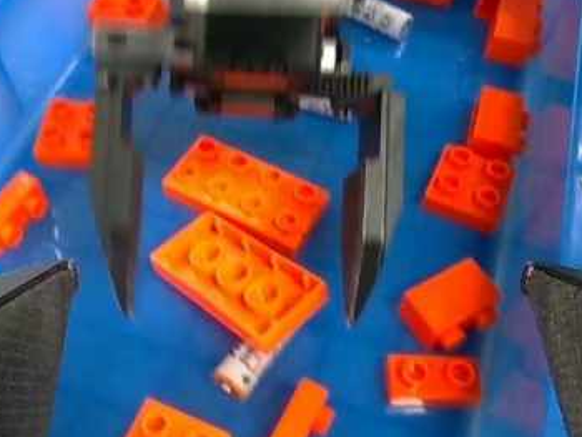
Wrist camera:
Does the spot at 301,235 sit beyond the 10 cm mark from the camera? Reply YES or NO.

YES.

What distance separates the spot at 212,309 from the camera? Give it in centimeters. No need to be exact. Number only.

22

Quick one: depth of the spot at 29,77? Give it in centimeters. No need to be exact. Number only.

27

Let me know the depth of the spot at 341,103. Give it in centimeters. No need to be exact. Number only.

20

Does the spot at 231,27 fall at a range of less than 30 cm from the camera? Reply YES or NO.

YES.

